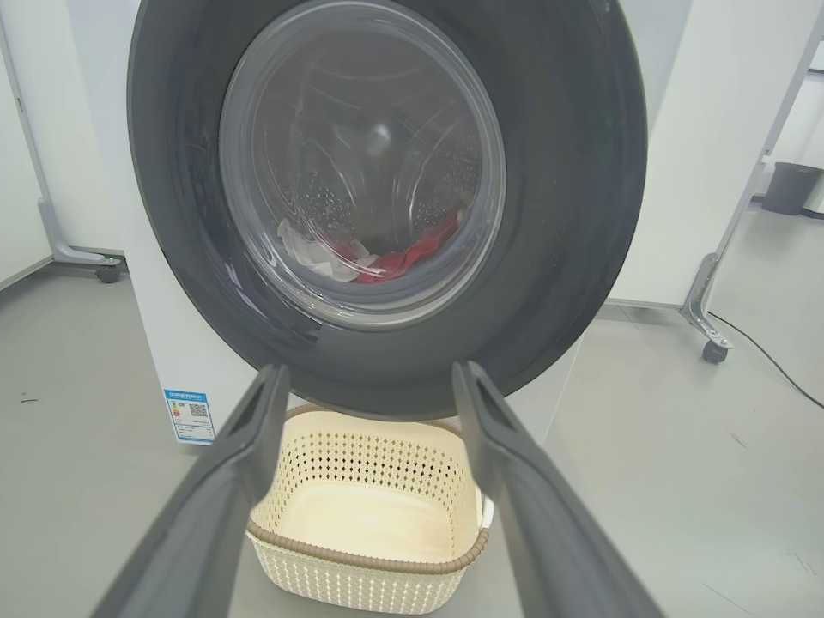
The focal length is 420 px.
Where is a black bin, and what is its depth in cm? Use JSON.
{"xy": [793, 184], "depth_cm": 247.0}
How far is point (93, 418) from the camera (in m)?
0.759
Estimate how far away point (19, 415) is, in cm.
75.1
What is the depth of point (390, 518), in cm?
62.1
